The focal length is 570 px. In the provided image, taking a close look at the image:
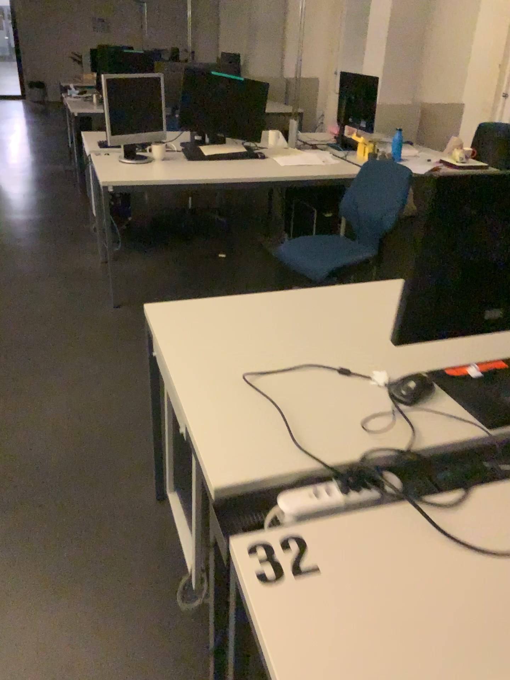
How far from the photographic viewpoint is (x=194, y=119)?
3.60 meters

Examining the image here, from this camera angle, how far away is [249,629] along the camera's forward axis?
82cm

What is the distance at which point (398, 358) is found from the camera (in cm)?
141

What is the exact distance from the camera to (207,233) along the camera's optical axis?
455cm

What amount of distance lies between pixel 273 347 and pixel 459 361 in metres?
0.46

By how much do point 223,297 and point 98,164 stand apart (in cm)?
204

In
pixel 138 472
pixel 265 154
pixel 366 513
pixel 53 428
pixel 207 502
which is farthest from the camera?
pixel 265 154

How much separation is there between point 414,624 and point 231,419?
521mm

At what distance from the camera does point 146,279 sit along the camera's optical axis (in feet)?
12.2

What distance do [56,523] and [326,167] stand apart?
8.64 ft

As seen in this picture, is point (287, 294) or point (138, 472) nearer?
point (287, 294)

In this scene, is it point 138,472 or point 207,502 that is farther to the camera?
point 138,472

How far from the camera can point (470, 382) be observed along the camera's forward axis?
4.29 feet

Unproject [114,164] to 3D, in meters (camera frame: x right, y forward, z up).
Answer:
(-0.83, 3.38, 1.00)

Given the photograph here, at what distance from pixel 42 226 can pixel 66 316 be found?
5.82ft

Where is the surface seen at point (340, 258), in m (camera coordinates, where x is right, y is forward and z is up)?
(0.46, 3.02, 0.40)

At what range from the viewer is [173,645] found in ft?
4.90

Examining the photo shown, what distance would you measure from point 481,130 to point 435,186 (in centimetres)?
337

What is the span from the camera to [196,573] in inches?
59.4

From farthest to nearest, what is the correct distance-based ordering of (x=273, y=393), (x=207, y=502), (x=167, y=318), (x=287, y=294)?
(x=287, y=294)
(x=167, y=318)
(x=273, y=393)
(x=207, y=502)

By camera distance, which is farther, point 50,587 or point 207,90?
point 207,90

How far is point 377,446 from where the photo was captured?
1116 mm

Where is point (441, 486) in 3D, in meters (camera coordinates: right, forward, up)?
(0.35, 1.07, -0.29)
